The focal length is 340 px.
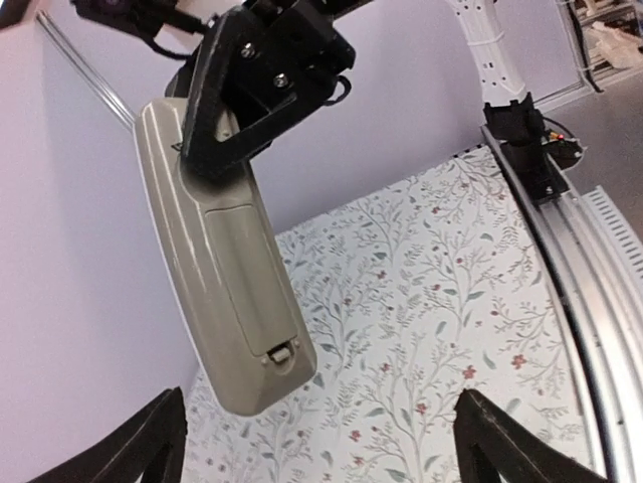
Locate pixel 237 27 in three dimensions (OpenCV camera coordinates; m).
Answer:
(-0.035, -0.090, 0.127)

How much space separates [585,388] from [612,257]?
17.7cm

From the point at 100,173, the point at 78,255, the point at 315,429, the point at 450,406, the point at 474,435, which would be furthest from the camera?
the point at 100,173

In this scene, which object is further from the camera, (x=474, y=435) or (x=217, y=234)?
(x=217, y=234)

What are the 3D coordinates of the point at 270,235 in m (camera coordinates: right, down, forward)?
(-0.020, 0.000, 0.140)

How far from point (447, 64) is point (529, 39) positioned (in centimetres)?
20.0

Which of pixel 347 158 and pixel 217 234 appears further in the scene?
pixel 347 158

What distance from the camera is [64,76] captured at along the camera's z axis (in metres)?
0.645

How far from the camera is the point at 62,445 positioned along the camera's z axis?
0.408 metres

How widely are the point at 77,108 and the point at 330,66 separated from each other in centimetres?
82.2

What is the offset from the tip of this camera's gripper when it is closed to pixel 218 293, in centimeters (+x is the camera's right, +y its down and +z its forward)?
(-3.5, -3.2, 2.1)

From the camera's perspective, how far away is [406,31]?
591mm

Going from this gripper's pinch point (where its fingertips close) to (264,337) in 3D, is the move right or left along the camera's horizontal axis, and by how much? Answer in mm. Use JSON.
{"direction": "left", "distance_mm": 20}

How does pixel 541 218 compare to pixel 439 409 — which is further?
pixel 541 218

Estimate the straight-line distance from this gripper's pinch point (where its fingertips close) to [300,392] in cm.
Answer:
45.6

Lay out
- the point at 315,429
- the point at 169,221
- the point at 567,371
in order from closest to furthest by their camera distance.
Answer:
the point at 169,221
the point at 567,371
the point at 315,429

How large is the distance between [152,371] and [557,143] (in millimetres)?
922

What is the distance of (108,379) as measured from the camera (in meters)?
0.540

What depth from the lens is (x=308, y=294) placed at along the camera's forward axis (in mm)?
672

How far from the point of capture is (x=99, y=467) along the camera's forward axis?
0.050 meters

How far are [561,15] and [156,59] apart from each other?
91.4 cm

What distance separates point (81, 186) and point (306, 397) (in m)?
0.639

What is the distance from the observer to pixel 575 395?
0.876 ft

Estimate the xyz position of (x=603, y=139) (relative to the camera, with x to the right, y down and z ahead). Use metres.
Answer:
(0.506, -0.173, 0.447)

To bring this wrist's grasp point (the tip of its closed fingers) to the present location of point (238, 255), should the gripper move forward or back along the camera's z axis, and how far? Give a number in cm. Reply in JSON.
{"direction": "forward", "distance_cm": 3.2}

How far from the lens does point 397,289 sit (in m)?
0.542

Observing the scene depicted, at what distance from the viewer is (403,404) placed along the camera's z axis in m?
0.395
